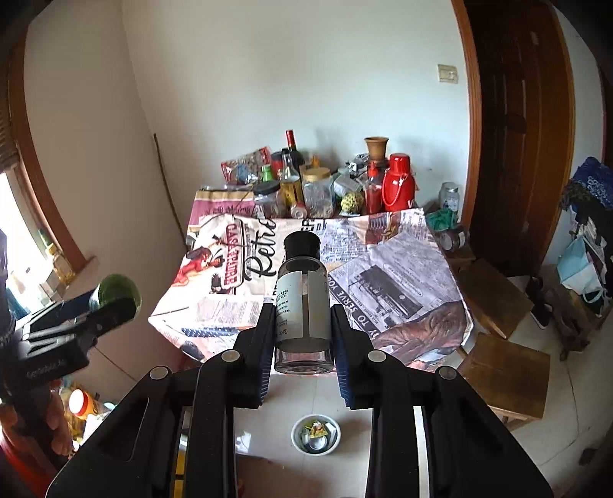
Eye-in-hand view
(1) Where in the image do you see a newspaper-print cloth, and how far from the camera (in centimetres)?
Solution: (383, 268), 54.3 centimetres
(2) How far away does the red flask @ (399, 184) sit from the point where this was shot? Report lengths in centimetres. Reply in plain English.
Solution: That's 63.7 centimetres.
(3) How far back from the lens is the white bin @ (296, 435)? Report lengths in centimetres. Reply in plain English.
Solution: Around 71.5 centimetres.
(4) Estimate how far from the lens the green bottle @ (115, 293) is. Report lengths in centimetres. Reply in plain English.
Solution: The camera is 13.8 centimetres from the green bottle @ (115, 293).
